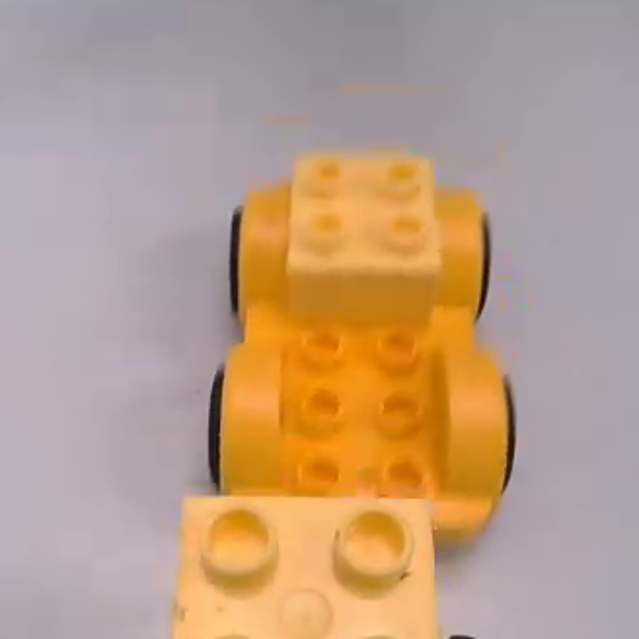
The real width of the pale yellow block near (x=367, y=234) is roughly 3.2 cm.
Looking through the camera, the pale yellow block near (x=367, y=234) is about 16.4 cm away.
